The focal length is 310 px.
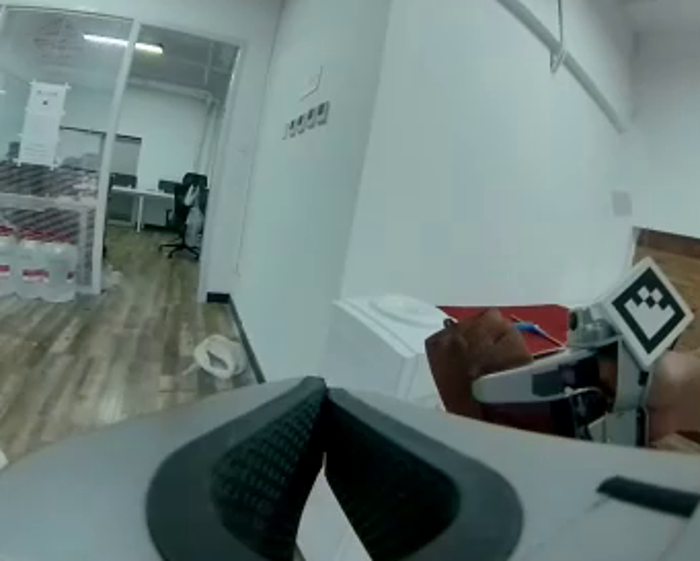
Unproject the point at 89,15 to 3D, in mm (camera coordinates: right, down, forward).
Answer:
(-2023, -2046, 1414)

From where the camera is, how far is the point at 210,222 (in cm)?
245.4

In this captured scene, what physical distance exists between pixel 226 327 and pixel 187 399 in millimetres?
904

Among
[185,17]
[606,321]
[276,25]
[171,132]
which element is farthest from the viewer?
[171,132]

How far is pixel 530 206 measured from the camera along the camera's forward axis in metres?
1.381

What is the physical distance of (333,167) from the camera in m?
1.071

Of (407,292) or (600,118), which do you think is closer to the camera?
(407,292)

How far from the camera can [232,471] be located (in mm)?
64

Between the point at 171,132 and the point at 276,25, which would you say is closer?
the point at 276,25

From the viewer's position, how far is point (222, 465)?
0.061 metres

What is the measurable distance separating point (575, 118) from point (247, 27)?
2567 mm

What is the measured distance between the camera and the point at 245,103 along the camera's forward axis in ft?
7.400

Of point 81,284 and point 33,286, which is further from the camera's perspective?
point 81,284

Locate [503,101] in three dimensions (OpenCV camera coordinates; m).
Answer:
(0.666, -0.735, 1.125)

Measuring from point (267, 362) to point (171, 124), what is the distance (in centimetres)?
507.2

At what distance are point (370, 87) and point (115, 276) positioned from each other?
9.157 ft

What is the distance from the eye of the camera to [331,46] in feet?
3.784

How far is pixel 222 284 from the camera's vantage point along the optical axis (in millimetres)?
2641

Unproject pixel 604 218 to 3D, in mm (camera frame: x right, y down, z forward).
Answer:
(1869, -402, 1925)

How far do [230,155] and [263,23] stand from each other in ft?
4.034

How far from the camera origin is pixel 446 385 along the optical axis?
0.887 ft

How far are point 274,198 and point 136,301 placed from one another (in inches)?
63.13

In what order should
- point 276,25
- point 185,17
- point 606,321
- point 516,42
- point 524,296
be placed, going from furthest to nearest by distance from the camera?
point 276,25, point 185,17, point 524,296, point 516,42, point 606,321
